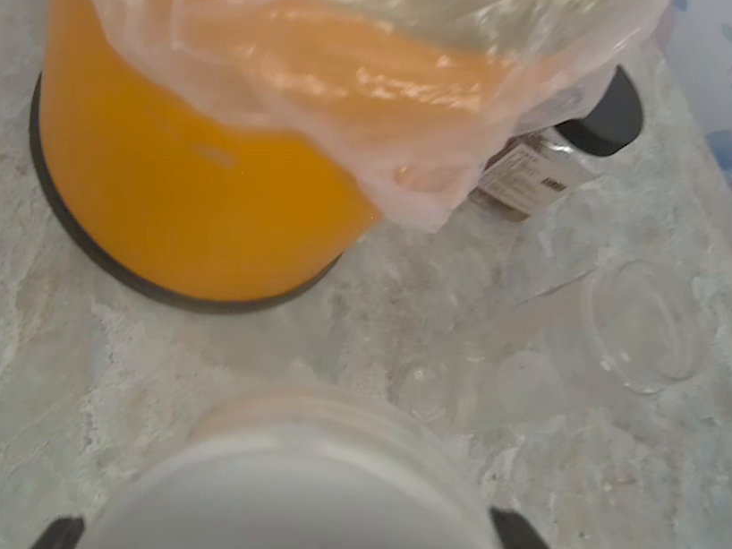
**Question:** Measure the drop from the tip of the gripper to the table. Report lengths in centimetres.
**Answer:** 24.9

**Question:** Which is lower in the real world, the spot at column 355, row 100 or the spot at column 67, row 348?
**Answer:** spot at column 67, row 348

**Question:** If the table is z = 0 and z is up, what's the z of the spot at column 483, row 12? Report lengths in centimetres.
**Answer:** 25.6

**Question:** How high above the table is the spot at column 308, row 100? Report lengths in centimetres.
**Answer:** 21.8

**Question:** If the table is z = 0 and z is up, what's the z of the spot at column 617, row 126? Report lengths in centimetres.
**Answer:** 11.4

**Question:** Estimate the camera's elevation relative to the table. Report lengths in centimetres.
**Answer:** 34.9

